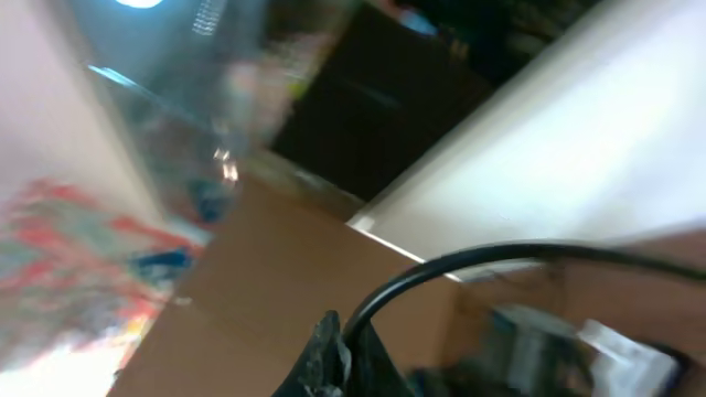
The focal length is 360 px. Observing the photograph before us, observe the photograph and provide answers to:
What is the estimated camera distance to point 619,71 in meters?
0.43

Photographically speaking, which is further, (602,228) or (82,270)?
(82,270)

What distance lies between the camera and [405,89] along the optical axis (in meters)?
1.33

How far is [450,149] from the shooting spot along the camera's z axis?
69.9 centimetres

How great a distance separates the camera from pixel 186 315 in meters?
0.90

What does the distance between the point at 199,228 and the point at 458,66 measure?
1726 millimetres

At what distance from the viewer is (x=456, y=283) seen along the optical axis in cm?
117.3

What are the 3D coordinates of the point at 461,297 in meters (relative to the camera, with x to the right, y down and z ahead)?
(0.345, 0.307, 1.105)

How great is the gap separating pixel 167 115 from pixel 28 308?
1.24 meters

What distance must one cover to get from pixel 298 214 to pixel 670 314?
864mm

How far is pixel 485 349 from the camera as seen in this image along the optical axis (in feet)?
0.93

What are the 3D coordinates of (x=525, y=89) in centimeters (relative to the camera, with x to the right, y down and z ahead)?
(26.3, -16.2, 53.3)

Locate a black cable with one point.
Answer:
(498, 254)

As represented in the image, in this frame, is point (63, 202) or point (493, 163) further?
point (63, 202)

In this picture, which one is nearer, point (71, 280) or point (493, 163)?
point (493, 163)

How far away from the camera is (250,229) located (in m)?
1.03

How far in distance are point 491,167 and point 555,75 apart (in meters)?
0.21

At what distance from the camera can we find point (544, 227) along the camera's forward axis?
76.8cm
